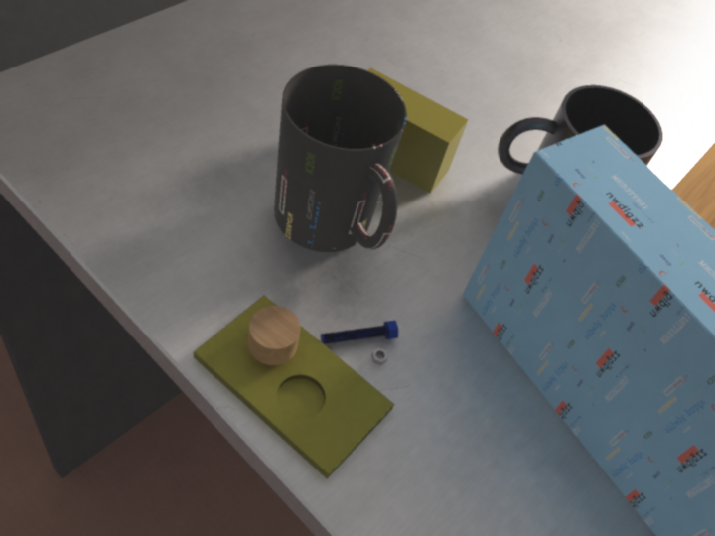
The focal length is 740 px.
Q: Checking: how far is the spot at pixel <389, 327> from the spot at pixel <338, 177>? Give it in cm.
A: 10.6
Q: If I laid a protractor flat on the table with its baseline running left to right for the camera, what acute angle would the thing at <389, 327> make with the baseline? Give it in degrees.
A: 15
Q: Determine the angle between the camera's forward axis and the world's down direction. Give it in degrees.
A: 38
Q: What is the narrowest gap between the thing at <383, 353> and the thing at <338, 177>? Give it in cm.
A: 6.8
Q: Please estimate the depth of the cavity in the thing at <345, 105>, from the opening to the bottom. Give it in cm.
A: 10.6
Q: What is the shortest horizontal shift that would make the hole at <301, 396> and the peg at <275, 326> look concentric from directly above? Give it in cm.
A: 4.1
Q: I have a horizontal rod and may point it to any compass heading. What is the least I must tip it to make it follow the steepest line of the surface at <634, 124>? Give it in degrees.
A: 90
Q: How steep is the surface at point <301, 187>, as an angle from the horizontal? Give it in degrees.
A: 88
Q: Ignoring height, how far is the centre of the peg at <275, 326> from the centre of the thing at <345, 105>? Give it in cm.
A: 12.7
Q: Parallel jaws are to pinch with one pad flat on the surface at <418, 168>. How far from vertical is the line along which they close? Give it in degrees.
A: 90
